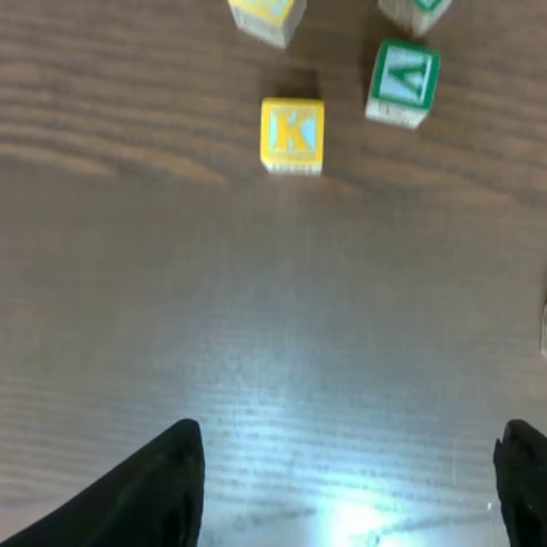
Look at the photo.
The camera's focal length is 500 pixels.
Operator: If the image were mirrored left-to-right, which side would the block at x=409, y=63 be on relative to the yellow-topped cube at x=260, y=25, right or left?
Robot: left
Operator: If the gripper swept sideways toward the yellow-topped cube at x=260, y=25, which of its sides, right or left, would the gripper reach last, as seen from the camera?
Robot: left
